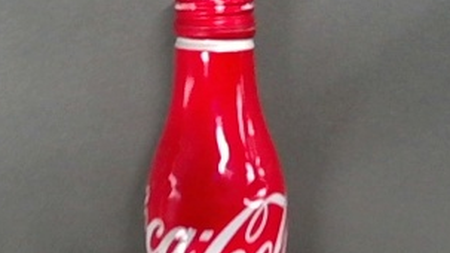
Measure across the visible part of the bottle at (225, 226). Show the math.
True span: about 4.8 cm
Edges: (146, 226), (285, 226)
Span in the image = 285 - 146 = 139 px
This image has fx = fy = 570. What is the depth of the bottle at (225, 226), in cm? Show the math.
Depth = focal length * true span / span in the image = 570 * 4.8 / 139 = 19.7 cm
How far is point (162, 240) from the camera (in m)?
0.191
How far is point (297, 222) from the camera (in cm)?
24.4
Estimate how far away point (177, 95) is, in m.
0.195
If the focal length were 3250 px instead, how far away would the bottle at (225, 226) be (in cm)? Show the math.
Depth = focal length * true span / span in the image = 3250 * 4.8 / 139 = 112.2 cm
